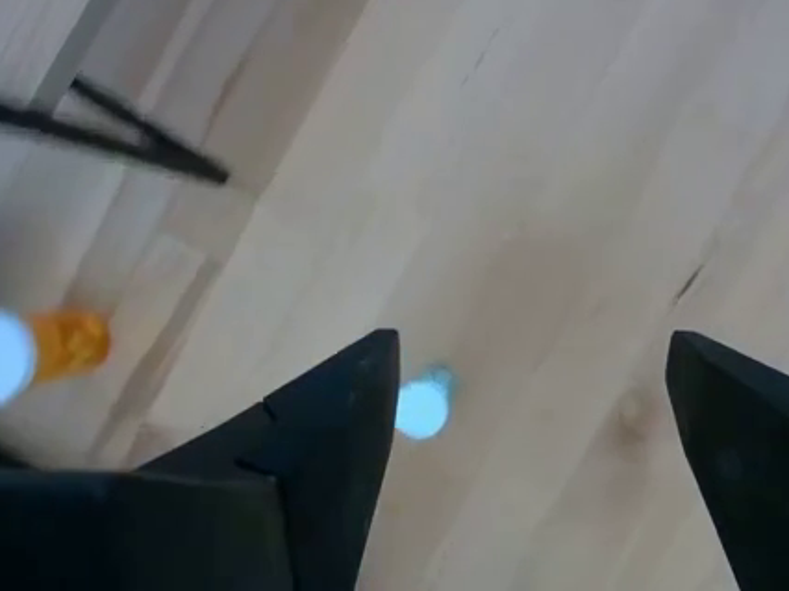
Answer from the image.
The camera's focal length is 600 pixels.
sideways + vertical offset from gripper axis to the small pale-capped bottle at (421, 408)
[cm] 3.6 centimetres to the left, then 10.6 centimetres down
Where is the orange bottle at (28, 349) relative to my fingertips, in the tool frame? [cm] 23.3 centimetres to the left, then 8.5 centimetres down, then 16.6 centimetres forward
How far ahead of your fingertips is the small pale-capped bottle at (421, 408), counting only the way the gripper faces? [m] around 0.147 metres
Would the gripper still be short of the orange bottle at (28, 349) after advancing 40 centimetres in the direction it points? nope
